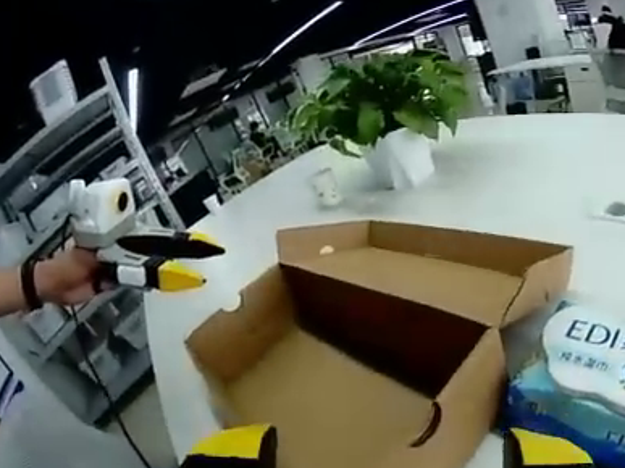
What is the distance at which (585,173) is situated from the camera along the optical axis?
43.4cm

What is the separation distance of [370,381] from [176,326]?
47.5 cm

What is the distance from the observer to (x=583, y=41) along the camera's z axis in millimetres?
3168

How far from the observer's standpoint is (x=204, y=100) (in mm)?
5713

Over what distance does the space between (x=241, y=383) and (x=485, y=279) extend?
30.3cm

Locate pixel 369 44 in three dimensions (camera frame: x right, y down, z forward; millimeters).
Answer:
(850, -3548, 5564)

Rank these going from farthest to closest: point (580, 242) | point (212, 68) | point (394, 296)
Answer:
1. point (212, 68)
2. point (580, 242)
3. point (394, 296)

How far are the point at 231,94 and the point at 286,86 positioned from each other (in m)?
1.036

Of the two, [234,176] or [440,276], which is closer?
[440,276]

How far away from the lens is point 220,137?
5.942 m

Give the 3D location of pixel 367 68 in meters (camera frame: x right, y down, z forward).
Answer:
(0.090, -0.320, 0.594)

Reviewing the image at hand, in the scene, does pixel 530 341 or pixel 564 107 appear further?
pixel 564 107

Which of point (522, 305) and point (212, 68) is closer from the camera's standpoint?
point (522, 305)

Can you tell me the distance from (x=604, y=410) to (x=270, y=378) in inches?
13.08

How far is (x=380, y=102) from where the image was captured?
0.619 meters

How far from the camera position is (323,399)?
301 millimetres

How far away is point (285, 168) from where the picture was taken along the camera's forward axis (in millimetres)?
1739

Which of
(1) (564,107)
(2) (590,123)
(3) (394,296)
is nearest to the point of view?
(3) (394,296)

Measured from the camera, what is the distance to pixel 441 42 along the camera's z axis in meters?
5.086

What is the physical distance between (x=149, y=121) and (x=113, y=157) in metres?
2.093

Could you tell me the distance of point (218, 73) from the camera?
5.135 meters

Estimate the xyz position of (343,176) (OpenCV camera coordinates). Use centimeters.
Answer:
(9.1, -17.6, 103.6)

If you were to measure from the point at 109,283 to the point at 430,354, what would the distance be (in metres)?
0.336
